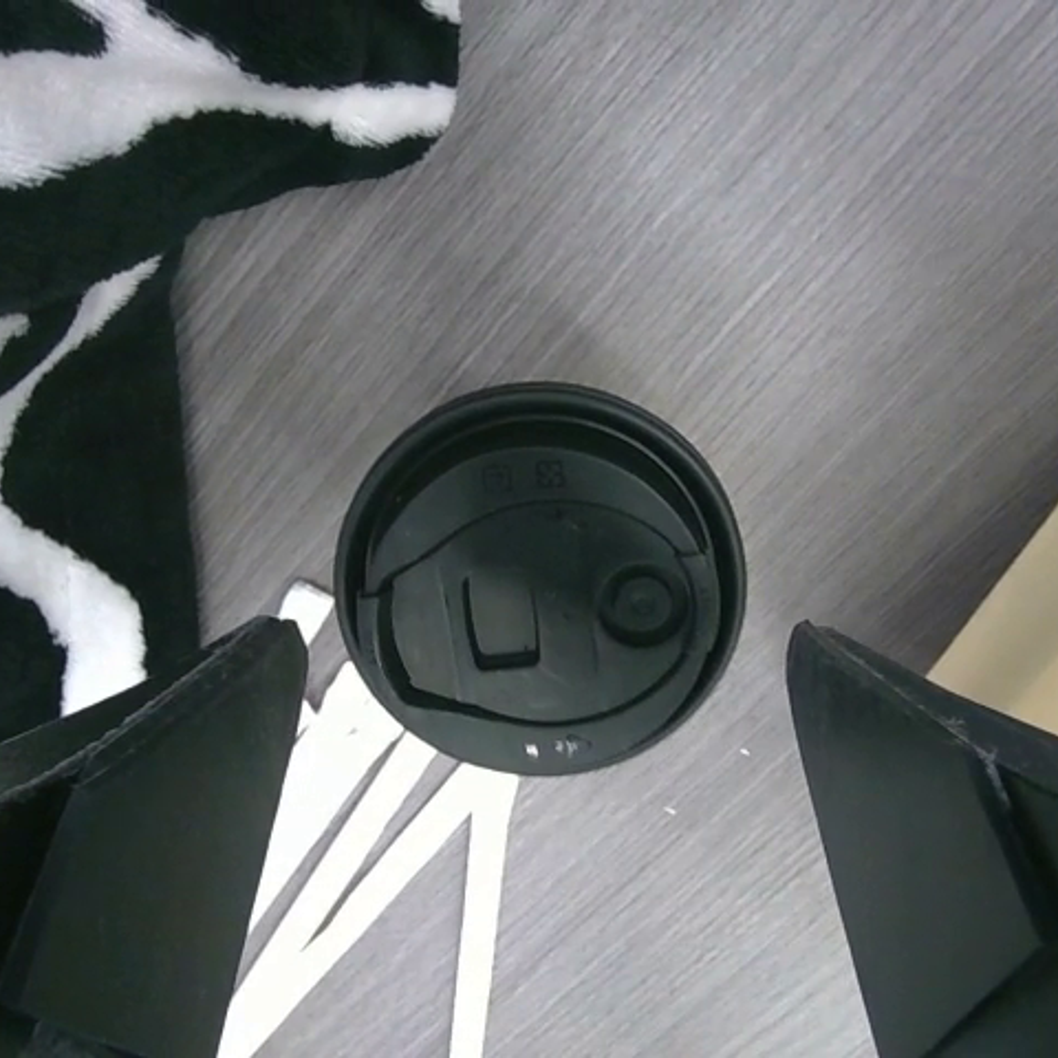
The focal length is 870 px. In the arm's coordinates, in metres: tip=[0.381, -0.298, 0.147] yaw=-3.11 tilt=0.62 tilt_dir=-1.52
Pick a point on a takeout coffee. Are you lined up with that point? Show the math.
Takeout coffee: pixel (538, 576)
Where the gripper would land if it went straight down: (547, 593)
Error right in the image: about -0.002 m
Error up in the image: about 0.003 m
Image right, in the arm's axes = (cos(yaw), sin(yaw)) = (cos(-3.11), sin(-3.11)) = (-1.000, -0.032)
Image up, in the arm's axes = (-sin(yaw), cos(yaw)) = (0.032, -1.000)
Move = error right * image right + error up * image up = -0.002 * (-1.000, -0.032) + 0.003 * (0.032, -1.000) = (0.002, -0.003) m
Goal = tip + move = (0.381, -0.298) + (0.002, -0.003) = (0.383, -0.301) m
Length of the move = sqrt(0.002^2 + (-0.003)^2) = 0.004 m
Lined up (within 0.02 m)? 0.004 < 0.02, so yes
